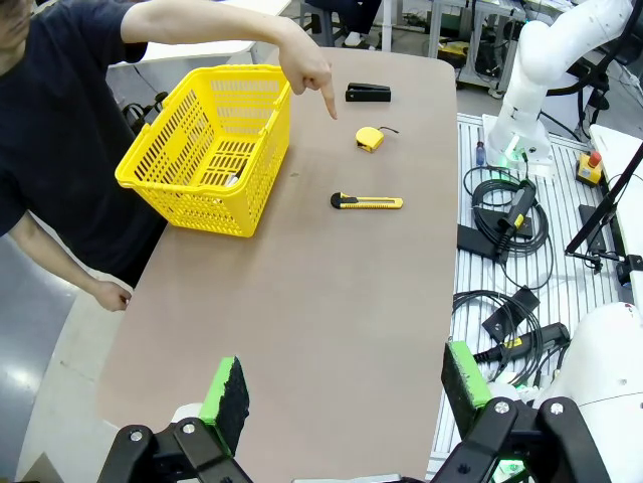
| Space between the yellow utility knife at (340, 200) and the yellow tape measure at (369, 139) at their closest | 134 mm |
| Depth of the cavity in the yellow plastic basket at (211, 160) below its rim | 186 mm |
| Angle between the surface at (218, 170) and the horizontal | 1° |
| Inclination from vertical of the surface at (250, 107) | 1° |
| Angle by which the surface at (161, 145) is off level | 82° |
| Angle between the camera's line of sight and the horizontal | 58° |
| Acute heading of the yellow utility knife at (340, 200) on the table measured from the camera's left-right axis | 7° |
